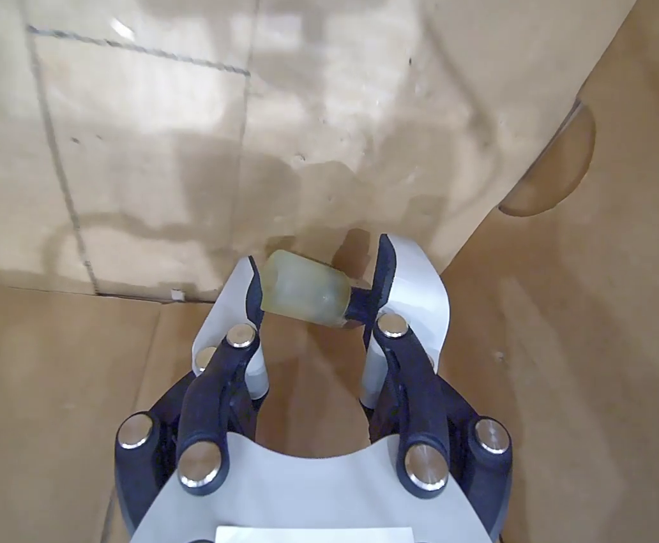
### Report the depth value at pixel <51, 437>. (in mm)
I'd say 98 mm.

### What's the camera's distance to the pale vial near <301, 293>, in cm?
Approximately 12.0 cm.

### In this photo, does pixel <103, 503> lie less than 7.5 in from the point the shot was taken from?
yes

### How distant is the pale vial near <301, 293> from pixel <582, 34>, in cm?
About 13.0 cm apart.

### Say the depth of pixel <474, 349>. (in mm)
It's 136 mm away.

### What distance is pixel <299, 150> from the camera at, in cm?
Around 10.3 cm.

